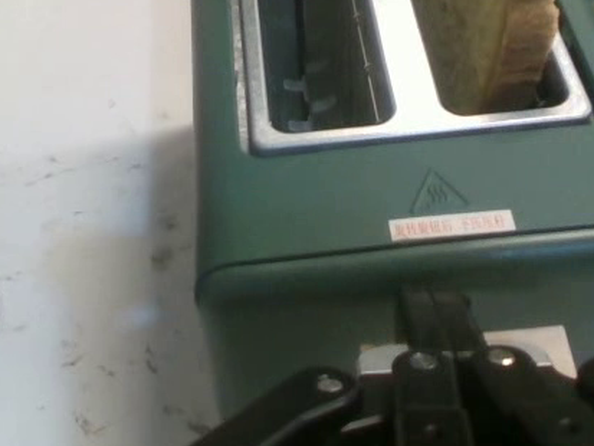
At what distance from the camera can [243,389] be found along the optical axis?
246 millimetres

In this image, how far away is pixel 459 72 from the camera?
287mm

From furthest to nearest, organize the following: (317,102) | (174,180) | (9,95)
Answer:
1. (9,95)
2. (174,180)
3. (317,102)

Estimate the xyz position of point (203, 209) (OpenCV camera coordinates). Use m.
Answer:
(-0.024, -0.004, 0.225)

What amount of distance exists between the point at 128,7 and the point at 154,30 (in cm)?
2.8

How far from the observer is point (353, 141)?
232 mm

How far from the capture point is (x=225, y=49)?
0.843ft

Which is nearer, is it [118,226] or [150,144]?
[118,226]

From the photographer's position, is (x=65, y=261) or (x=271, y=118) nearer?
(x=271, y=118)

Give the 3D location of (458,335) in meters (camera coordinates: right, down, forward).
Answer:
(0.028, 0.020, 0.156)

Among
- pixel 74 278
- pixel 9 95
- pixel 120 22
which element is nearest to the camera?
pixel 74 278

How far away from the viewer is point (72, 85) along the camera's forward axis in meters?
0.480

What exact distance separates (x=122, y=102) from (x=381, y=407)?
1.179 ft

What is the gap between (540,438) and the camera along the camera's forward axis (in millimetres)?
115

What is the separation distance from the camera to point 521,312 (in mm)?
227

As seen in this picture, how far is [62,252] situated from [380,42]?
0.707ft

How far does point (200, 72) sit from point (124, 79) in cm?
23.8

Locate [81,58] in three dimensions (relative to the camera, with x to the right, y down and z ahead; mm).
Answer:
(-124, -95, 494)

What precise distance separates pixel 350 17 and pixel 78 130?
0.205m

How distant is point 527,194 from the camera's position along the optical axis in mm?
220

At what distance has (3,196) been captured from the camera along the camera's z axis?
43.3 cm

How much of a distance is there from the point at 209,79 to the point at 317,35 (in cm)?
12.8
